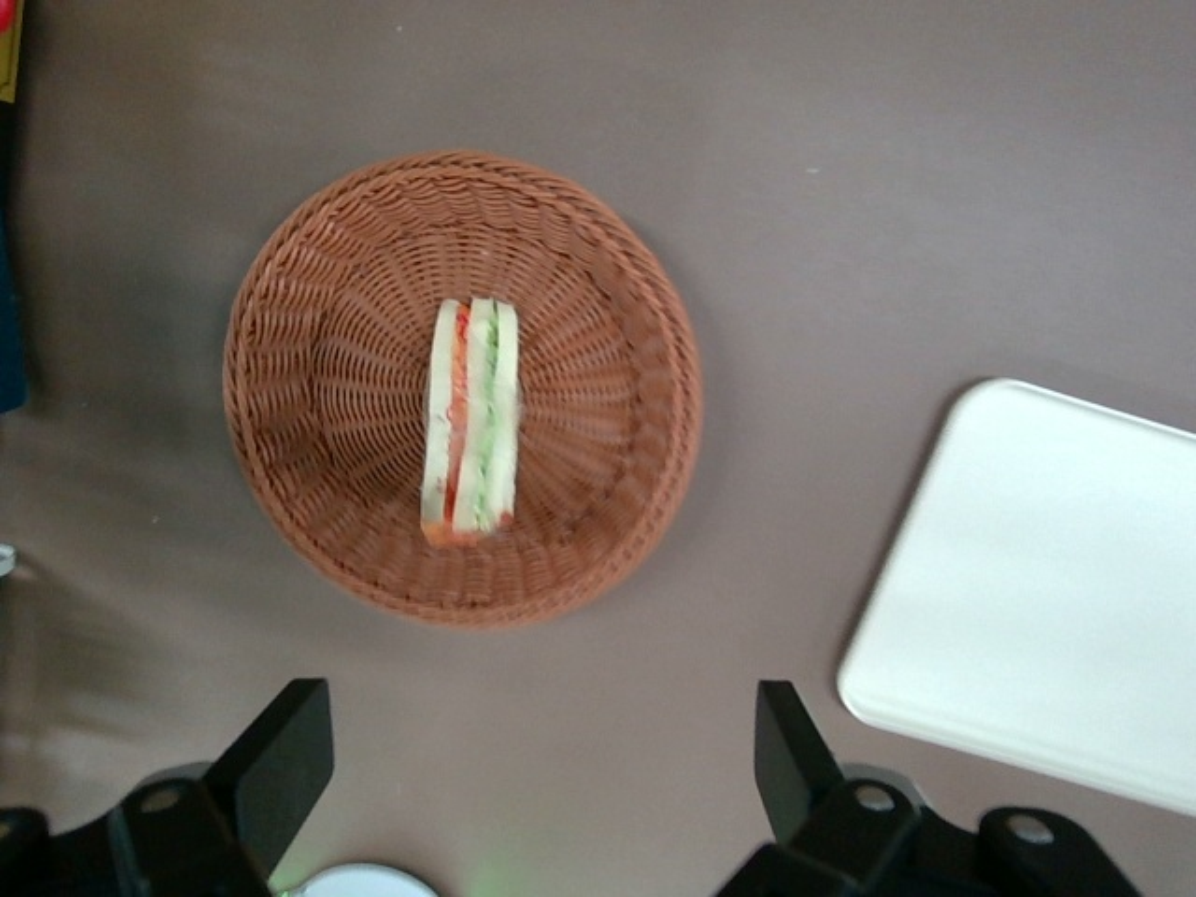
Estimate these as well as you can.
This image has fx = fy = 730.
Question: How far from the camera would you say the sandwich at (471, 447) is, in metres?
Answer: 0.403

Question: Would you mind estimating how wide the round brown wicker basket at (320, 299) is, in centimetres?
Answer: 29.6

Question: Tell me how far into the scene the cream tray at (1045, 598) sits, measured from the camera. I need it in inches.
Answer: 20.0

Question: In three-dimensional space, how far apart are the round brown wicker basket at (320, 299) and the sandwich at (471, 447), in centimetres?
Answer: 16.2

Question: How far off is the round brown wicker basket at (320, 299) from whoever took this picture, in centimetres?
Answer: 46.9

